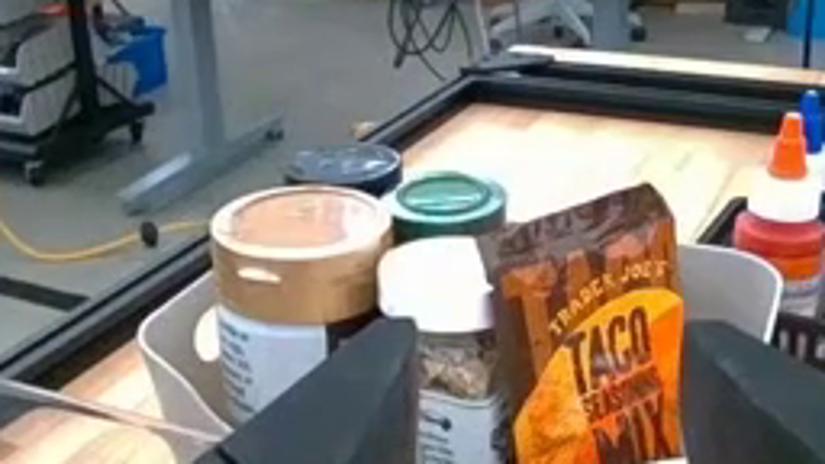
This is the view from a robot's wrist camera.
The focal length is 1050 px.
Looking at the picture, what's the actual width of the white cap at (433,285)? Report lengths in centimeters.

3.2 cm

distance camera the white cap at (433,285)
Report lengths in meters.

0.303 m

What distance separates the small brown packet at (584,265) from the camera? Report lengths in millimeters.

310 mm

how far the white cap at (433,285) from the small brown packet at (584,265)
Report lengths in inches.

1.8 in

